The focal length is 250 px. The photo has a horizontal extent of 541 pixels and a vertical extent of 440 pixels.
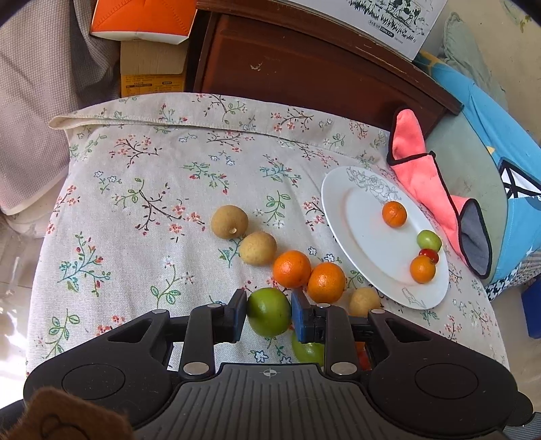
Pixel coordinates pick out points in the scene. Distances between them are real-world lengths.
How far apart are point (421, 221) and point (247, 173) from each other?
259 millimetres

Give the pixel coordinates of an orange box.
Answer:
(142, 20)

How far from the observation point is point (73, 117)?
0.215 metres

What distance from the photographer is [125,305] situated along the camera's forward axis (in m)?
0.151

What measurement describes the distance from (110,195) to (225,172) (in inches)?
4.64

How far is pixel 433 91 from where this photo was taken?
1.034ft

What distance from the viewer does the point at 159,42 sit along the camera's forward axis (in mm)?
297

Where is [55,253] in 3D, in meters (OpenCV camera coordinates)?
(-0.175, 0.015, 0.149)

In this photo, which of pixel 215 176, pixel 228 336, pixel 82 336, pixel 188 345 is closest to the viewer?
pixel 188 345

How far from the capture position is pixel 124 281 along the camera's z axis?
0.526 ft

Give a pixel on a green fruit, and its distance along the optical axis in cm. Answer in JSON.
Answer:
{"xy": [268, 316], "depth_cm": 13.9}

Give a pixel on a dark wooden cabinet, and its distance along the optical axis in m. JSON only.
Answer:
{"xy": [304, 68], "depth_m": 0.291}

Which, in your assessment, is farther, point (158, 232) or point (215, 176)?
point (215, 176)

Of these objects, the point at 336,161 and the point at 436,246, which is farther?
the point at 336,161

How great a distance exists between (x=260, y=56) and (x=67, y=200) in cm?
28.0

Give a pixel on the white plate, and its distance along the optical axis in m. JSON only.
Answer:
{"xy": [365, 237], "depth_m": 0.263}

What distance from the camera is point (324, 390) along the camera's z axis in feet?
0.172

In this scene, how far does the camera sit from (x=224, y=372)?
0.059 m

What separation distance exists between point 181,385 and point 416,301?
0.238m

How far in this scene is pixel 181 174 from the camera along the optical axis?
231 millimetres

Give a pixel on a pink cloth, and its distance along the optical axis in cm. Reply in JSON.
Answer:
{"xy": [436, 200], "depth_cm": 36.1}

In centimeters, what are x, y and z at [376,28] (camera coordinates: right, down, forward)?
(16.7, -32.5, 27.3)
